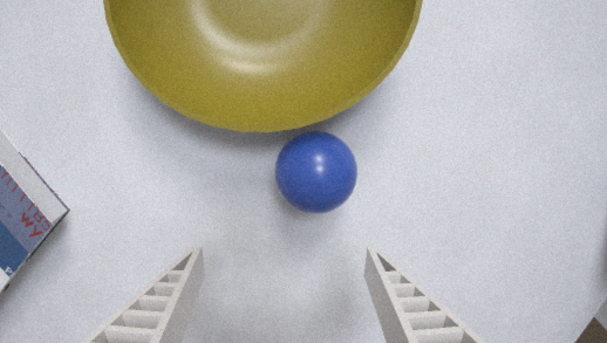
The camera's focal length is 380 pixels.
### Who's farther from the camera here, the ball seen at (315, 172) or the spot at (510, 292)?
Looks like the spot at (510, 292).

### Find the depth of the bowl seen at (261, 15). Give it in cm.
19.0 centimeters.

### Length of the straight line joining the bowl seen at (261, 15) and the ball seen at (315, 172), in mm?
roughly 89 millimeters

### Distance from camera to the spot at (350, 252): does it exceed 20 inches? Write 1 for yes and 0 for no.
0

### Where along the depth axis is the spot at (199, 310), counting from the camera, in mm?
Around 242 millimeters.

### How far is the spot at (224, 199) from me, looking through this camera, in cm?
That's 22.1 centimeters.

